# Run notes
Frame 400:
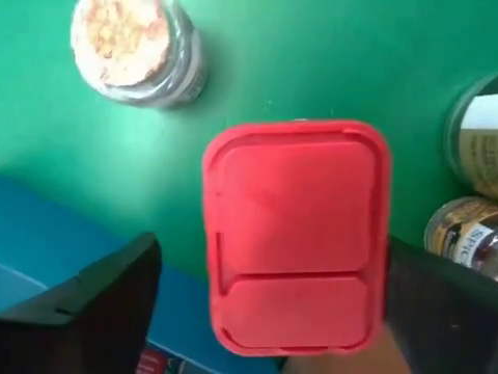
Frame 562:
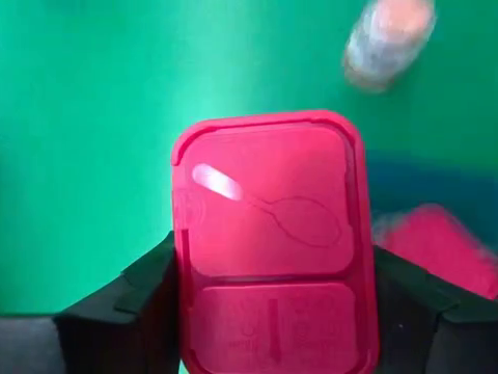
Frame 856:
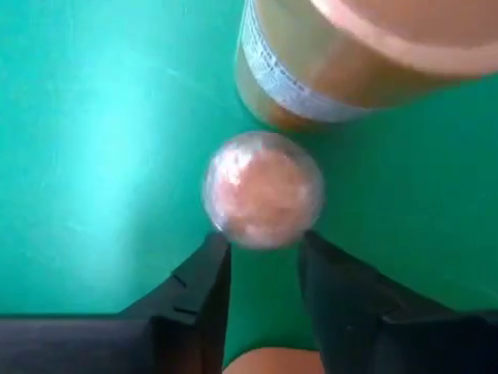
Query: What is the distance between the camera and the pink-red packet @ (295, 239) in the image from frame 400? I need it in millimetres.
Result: Roughly 86 mm from the viewpoint.
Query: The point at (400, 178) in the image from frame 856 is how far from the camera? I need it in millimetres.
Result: The camera is 172 mm from the point at (400, 178) in the image from frame 856.
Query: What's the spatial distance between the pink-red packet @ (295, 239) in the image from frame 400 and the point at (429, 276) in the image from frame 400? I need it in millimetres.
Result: ~31 mm
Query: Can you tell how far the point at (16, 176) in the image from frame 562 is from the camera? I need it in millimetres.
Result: 248 mm or so.
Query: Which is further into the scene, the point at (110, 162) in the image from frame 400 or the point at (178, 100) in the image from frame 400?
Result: The point at (110, 162) in the image from frame 400 is further.
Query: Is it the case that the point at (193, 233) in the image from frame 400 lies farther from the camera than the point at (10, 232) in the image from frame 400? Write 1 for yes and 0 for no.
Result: 1
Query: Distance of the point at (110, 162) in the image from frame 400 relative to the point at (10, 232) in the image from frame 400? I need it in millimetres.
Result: It comes to 57 mm.
